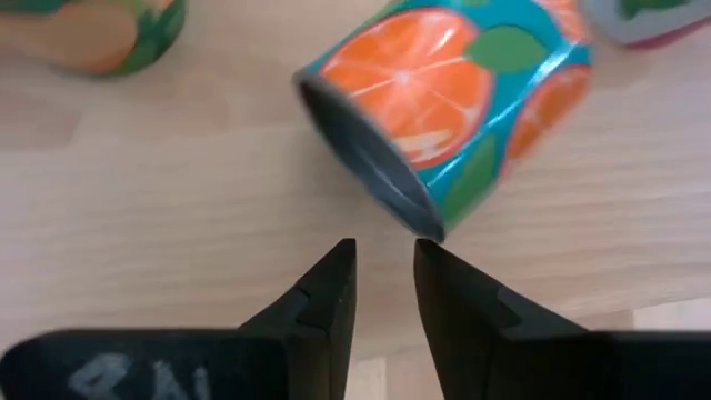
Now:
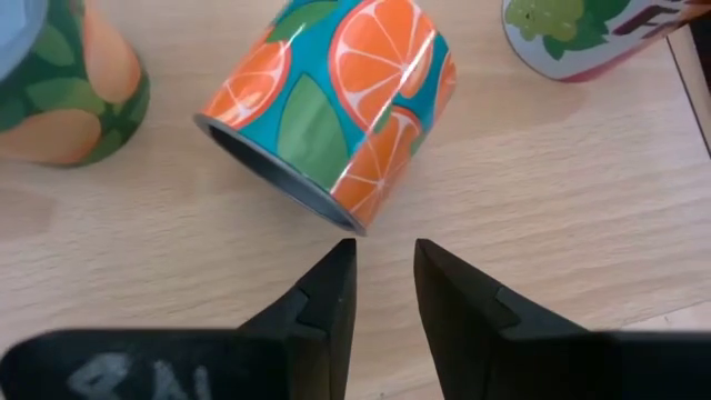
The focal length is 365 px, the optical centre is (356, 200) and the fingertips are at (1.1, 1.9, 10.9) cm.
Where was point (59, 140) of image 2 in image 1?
[93, 44]
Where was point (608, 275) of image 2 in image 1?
[641, 254]
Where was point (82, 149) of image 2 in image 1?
[115, 59]
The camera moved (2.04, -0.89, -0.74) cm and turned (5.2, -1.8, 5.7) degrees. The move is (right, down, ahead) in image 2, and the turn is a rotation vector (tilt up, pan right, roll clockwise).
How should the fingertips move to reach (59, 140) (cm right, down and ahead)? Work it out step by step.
Match in image 1: (93, 44)
Lens distortion: small
Without the rotation = (93, 44) rotated by (-5.2, 1.8, -5.7) degrees = (106, 109)
Shift in x = 106 - 59 = 47 px
Pixels from centre = 106 - 356 = -250 px
Depth = (focal length * move right - pixels from centre * move ahead) / shift = (365 * 2.04 - (-250) * (-0.74)) / 47 = (744.6 - 185) / 47 = 559.6 / 47 = 11.9 cm
Right of the camera = (x - centre x) * depth / focal length = (59 - 356) * 11.9 / 365 = -9.7 cm
Down from the camera = (y - centre y) * depth / focal length = (140 - 200) * 11.9 / 365 = -2.0 cm
Offset = (right, down, depth) - fingertips = (-9.7, -2.0, 11.9) - (1.1, 1.9, 10.9) = (-10.8, -3.9, 1.0) cm
Between the fingers? no
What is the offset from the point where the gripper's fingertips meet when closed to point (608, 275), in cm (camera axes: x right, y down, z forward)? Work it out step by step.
Match in image 1: (641, 254)
Lens distortion: small
Without the rotation = (641, 254) rotated by (-5.2, 1.8, -5.7) degrees = (670, 260)
Shift in x = 670 - 608 = 62 px
Pixels from centre = 670 - 356 = 314 px
Depth = (focal length * move right - pixels from centre * move ahead) / shift = (365 * 2.04 - 314 * (-0.74)) / 62 = (744.6 - (-232.36)) / 62 = 976.96 / 62 = 15.8 cm
Right of the camera ~ 11.1 cm
Down from the camera ~ 3.3 cm
Offset = (right, down, depth) - fingertips = (11.1, 3.3, 15.8) - (1.1, 1.9, 10.9) = (10.0, 1.4, 4.9) cm
Between the fingers? no
